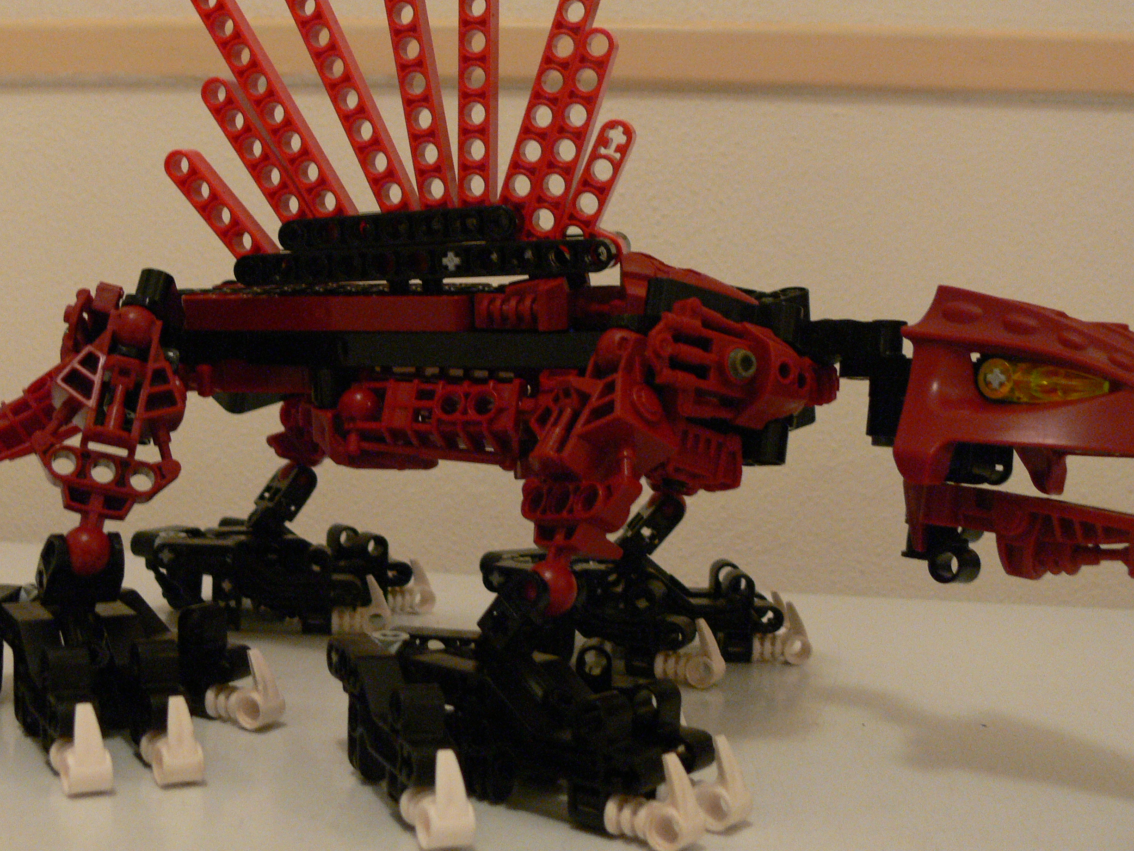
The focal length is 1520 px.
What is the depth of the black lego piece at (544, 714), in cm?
28.4
